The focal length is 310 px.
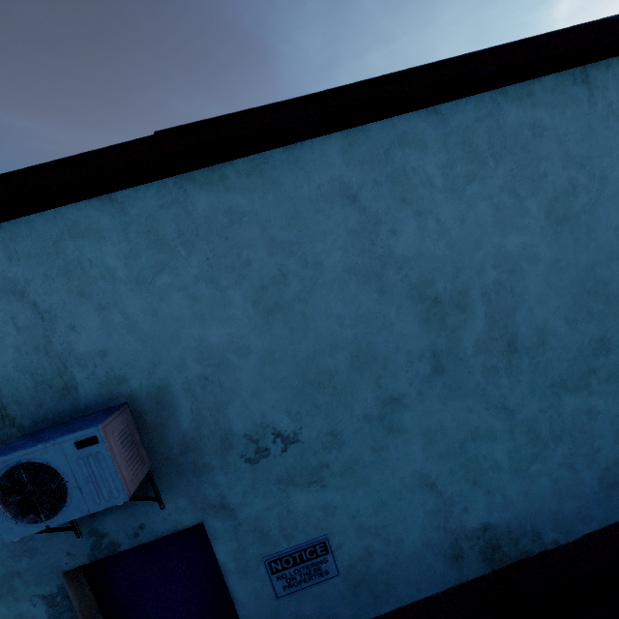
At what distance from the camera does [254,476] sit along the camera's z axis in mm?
2504

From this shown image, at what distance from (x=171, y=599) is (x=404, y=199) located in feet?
12.9

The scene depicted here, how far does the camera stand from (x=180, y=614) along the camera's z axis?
2729 millimetres

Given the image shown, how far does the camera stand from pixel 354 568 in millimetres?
2676

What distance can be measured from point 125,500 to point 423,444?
2.25m

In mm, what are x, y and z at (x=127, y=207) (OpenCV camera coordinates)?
(-1305, -730, 2215)

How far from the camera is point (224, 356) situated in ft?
7.83

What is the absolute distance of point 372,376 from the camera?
8.30ft

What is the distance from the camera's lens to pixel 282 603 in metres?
2.64

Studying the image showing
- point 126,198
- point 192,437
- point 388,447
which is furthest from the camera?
point 388,447

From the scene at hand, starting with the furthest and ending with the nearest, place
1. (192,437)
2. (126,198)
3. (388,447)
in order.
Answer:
1. (388,447)
2. (192,437)
3. (126,198)

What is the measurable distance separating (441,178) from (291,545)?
127 inches

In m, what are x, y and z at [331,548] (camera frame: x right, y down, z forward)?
(0.18, 2.03, 2.62)

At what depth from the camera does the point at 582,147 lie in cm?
253

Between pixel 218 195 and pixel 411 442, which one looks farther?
pixel 411 442

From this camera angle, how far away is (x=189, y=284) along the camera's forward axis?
2.31 metres

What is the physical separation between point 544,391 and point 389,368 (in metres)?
1.43

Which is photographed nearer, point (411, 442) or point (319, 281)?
point (319, 281)

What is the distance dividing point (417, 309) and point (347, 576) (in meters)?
2.38

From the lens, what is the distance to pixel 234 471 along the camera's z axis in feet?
8.14

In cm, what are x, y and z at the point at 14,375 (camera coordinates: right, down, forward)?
(-214, 48, 224)

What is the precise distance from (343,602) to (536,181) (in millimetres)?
3916

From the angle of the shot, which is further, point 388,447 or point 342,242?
point 388,447
